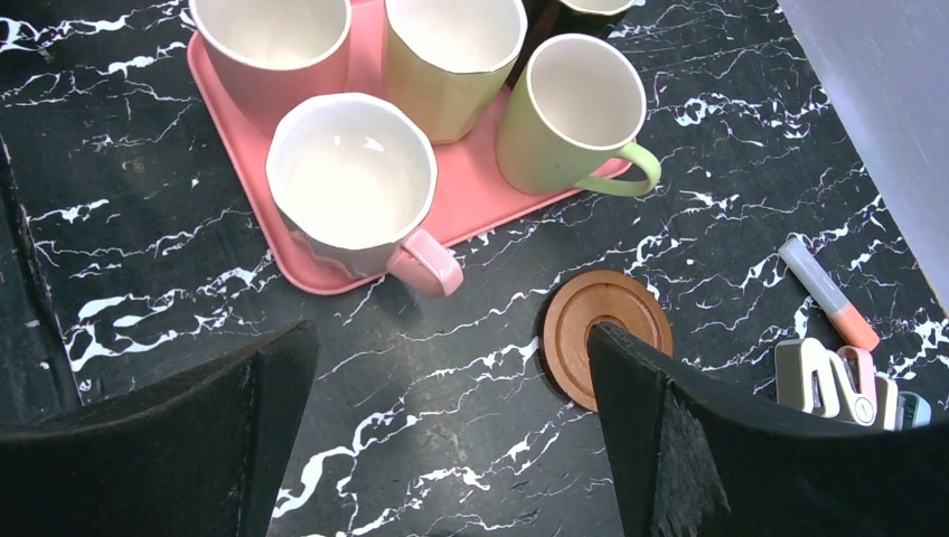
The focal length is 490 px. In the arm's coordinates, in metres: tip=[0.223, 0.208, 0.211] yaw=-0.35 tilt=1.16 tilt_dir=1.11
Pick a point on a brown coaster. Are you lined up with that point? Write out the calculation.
Brown coaster: at (601, 297)
Spot straight below the gripper: (392, 375)
Offset right in the picture ≈ 0.158 m
Offset up in the picture ≈ 0.060 m
Picture right, in the arm's axes = (cos(yaw), sin(yaw)) = (cos(-0.35), sin(-0.35)) = (0.939, -0.343)
Picture up, in the arm's axes = (-sin(yaw), cos(yaw)) = (0.343, 0.939)
Move = offset right × picture right + offset up × picture up = 0.158 × (0.939, -0.343) + 0.060 × (0.343, 0.939) = (0.169, 0.002) m
New position = tip + move = (0.223, 0.208) + (0.169, 0.002) = (0.392, 0.210) m
Length of the move = √(0.169² + 0.002²) = 0.169 m
Lined up (within 0.02 m)? 0.169 ≥ 0.02, so no
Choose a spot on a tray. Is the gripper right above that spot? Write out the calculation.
Tray: at (479, 204)
Spot straight below the gripper: (392, 375)
Offset right in the picture ≈ 0.062 m
Offset up in the picture ≈ 0.129 m
Picture right, in the arm's axes = (cos(yaw), sin(yaw)) = (cos(-0.35), sin(-0.35)) = (0.939, -0.343)
Picture up, in the arm's axes = (-sin(yaw), cos(yaw)) = (0.343, 0.939)
Move = offset right × picture right + offset up × picture up = 0.062 × (0.939, -0.343) + 0.129 × (0.343, 0.939) = (0.102, 0.100) m
New position = tip + move = (0.223, 0.208) + (0.102, 0.100) = (0.325, 0.308) m
Length of the move = √(0.102² + 0.100²) = 0.143 m
Lined up (within 0.02 m)? 0.143 ≥ 0.02, so no
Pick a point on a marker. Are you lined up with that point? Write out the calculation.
Marker: at (852, 324)
Spot straight below the gripper: (392, 375)
Offset right in the picture ≈ 0.398 m
Offset up in the picture ≈ 0.043 m
Picture right, in the arm's axes = (cos(yaw), sin(yaw)) = (cos(-0.35), sin(-0.35)) = (0.939, -0.343)
Picture up, in the arm's axes = (-sin(yaw), cos(yaw)) = (0.343, 0.939)
Move = offset right × picture right + offset up × picture up = 0.398 × (0.939, -0.343) + 0.043 × (0.343, 0.939) = (0.388, -0.096) m
New position = tip + move = (0.223, 0.208) + (0.388, -0.096) = (0.611, 0.112) m
Length of the move = √(0.388² + (-0.096)²) = 0.400 m
Lined up (within 0.02 m)? 0.400 ≥ 0.02, so no
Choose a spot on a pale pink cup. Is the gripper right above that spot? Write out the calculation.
Pale pink cup: at (350, 157)
Spot straight below the gripper: (392, 375)
Offset right in the picture ≈ -0.035 m
Offset up in the picture ≈ 0.113 m
Picture right, in the arm's axes = (cos(yaw), sin(yaw)) = (cos(-0.35), sin(-0.35)) = (0.939, -0.343)
Picture up, in the arm's axes = (-sin(yaw), cos(yaw)) = (0.343, 0.939)
Move = offset right × picture right + offset up × picture up = -0.035 × (0.939, -0.343) + 0.113 × (0.343, 0.939) = (0.006, 0.118) m
New position = tip + move = (0.223, 0.208) + (0.006, 0.118) = (0.229, 0.326) m
Length of the move = √(0.006² + 0.118²) = 0.118 m
Lined up (within 0.02 m)? 0.118 ≥ 0.02, so no
